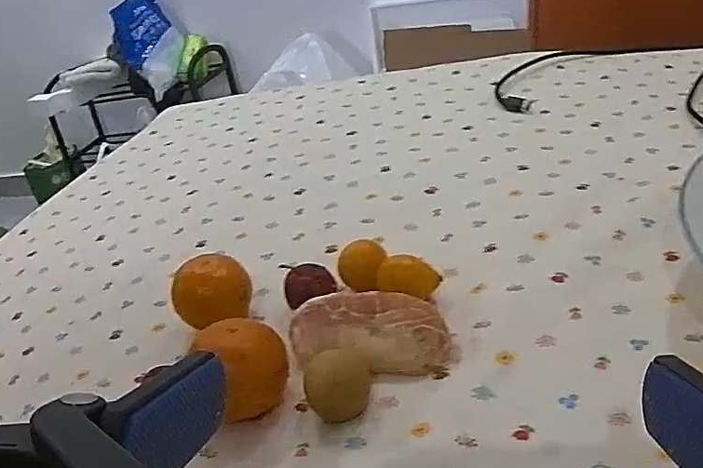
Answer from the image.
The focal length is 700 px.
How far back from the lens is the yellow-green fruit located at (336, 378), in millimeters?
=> approximately 251 millimeters
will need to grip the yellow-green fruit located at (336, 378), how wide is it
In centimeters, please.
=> approximately 2.5 centimeters
